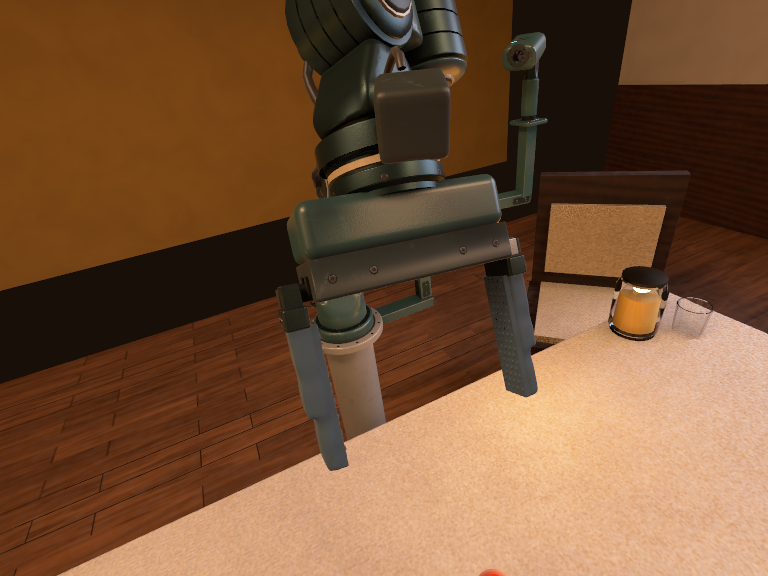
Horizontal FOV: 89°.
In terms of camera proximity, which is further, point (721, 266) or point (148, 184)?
point (148, 184)

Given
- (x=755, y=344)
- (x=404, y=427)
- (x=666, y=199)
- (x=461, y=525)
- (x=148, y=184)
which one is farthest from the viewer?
(x=148, y=184)

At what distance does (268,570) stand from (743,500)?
29.77 inches

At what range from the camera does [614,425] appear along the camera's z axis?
2.499 ft

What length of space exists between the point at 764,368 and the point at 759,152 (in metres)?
2.82

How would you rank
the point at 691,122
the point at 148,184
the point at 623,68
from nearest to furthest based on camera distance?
the point at 691,122 < the point at 623,68 < the point at 148,184

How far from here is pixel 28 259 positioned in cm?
364.0

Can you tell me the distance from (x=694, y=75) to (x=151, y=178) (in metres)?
4.68

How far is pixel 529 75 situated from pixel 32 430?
107.00 inches

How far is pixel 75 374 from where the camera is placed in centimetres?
239.9

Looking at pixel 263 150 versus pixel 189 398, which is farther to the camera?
pixel 263 150

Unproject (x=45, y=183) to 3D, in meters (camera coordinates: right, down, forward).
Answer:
(-2.997, -0.925, 3.464)

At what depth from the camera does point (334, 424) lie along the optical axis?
0.20 metres

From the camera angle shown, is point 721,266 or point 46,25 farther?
point 46,25

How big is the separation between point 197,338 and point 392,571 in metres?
2.35

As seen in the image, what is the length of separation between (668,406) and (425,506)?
531 millimetres

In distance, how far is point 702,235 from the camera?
298.3 centimetres

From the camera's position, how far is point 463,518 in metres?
0.65

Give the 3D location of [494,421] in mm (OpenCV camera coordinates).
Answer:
(227, 274, 803)

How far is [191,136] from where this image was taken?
378.3 cm

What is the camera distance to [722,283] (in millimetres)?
2426

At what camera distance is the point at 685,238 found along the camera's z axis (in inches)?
117.09

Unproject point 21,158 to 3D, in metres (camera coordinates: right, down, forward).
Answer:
(-3.083, -1.101, 3.327)
